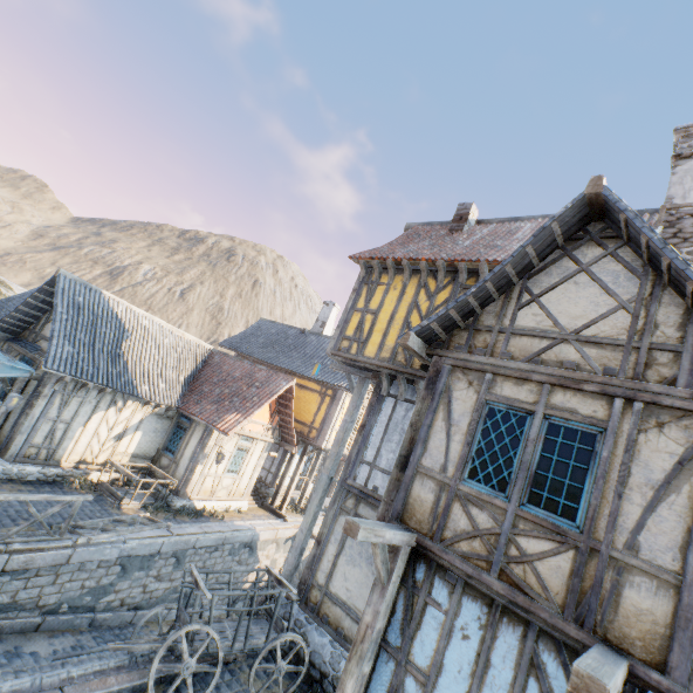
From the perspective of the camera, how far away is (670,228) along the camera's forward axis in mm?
8450

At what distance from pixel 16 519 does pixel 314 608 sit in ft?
25.4

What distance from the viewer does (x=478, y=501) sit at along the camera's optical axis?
5528 millimetres

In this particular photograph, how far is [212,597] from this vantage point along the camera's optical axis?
22.2 ft

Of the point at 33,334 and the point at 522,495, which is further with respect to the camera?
the point at 33,334

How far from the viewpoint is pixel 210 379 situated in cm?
1701

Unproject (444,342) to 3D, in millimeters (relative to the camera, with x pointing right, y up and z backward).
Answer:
(1804, 78, -7018)

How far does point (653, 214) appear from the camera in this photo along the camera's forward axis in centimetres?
941

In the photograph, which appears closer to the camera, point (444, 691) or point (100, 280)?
point (444, 691)

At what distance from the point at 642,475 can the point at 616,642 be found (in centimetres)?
179

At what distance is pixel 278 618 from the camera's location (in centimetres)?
776

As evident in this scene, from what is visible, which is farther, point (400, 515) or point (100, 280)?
point (100, 280)

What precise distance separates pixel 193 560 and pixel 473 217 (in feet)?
48.7

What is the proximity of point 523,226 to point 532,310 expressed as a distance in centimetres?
561

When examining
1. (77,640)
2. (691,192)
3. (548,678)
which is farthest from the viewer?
(77,640)

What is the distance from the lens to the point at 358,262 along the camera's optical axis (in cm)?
1136

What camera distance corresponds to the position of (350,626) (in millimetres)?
8160

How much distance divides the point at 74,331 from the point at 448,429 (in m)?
12.7

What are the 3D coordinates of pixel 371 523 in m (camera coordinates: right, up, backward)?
(0.33, -2.40, -5.14)

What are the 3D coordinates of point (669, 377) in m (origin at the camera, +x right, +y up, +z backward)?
(4.03, -0.39, -4.83)

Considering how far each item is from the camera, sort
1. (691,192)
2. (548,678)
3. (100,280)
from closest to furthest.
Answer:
(548,678), (691,192), (100,280)

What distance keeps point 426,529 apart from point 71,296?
13.8m

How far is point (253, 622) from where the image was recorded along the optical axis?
8.03 meters
